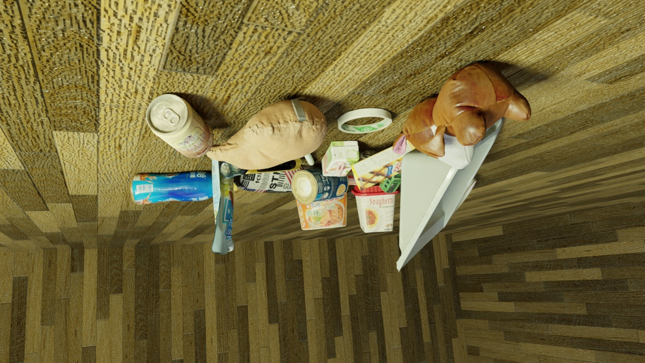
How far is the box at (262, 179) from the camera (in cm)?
100.1
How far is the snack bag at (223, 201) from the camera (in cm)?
88.9
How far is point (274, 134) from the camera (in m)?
0.649
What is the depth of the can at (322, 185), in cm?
100.6
